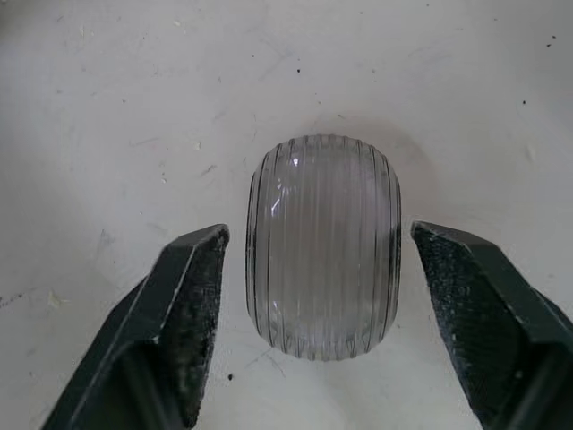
(1) How far does the camera sit from the point at (500, 415)?
a: 47.9 centimetres
b: 24.5 centimetres
c: 12.5 centimetres
d: 6.4 centimetres
Solution: d
(2) please estimate depth for the point at (209, 348)
a: 5.3 centimetres
b: 7.9 centimetres
c: 3.6 centimetres
d: 11.7 centimetres
Solution: b
(3) What is the distance between the camera and the point at (264, 220)?
a: 2.0 centimetres
b: 20.4 centimetres
c: 4.3 centimetres
d: 9.3 centimetres
Solution: d
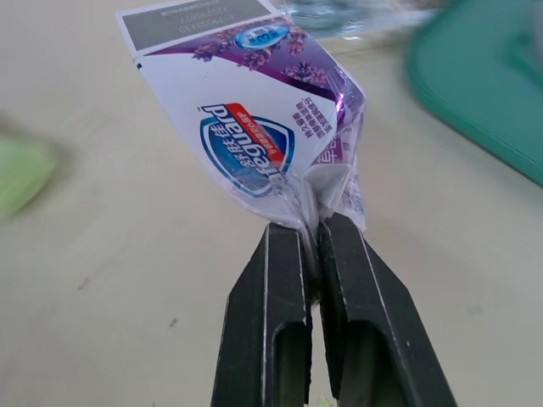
(4) How far does the camera sit from the crumpled purple-and-white pack at pixel (271, 136)?
a: 18.5 centimetres
b: 11.1 centimetres
c: 4.0 centimetres
d: 6.6 centimetres
Solution: b
(5) please estimate depth for the point at (237, 325)
a: 1.9 centimetres
b: 6.1 centimetres
c: 1.0 centimetres
d: 3.4 centimetres
Solution: b
(6) What is the distance between the camera and the point at (299, 123)?
a: 6.8 centimetres
b: 11.2 centimetres
Solution: b
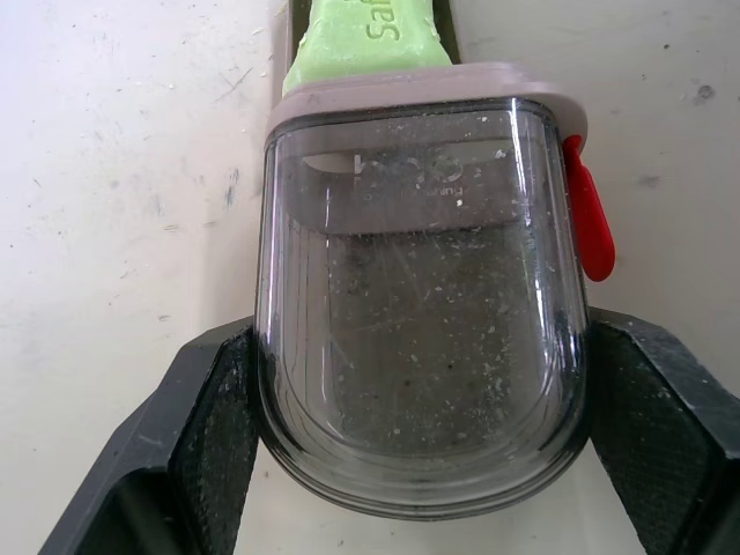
(7) How far does the camera sit from the point at (9, 241)?
a: 9.6 centimetres
b: 4.3 centimetres
c: 6.4 centimetres
d: 14.2 centimetres
Solution: d
(8) please estimate depth for the point at (547, 91)
a: 15.5 centimetres
b: 8.9 centimetres
Solution: b
(9) What is the distance between the camera and the red latch at pixel (590, 215)?
a: 13.2 centimetres
b: 6.3 centimetres
c: 19.1 centimetres
d: 9.1 centimetres
Solution: d
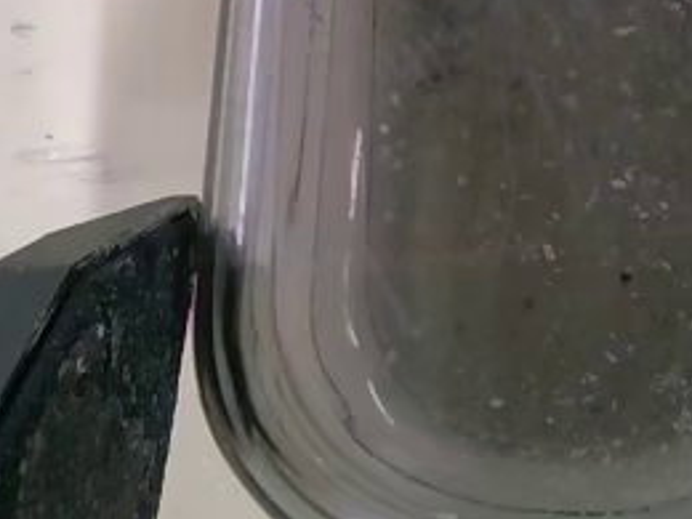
(10) How far does the camera sit from the point at (264, 118)?
a: 9.3 centimetres
b: 5.0 centimetres
Solution: a
(11) please estimate depth for the point at (421, 435)
a: 3.0 centimetres
b: 5.3 centimetres
c: 16.0 centimetres
d: 9.2 centimetres
Solution: d
(12) What is the distance between the camera and the point at (46, 296)?
a: 7.7 centimetres
b: 3.8 centimetres
Solution: a
